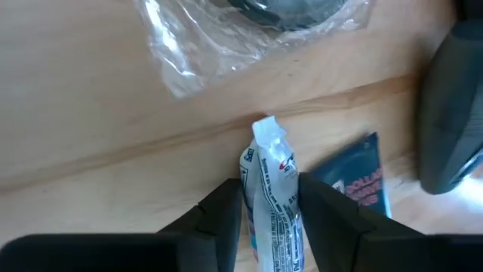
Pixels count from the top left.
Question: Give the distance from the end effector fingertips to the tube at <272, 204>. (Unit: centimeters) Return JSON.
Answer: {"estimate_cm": 1.4}

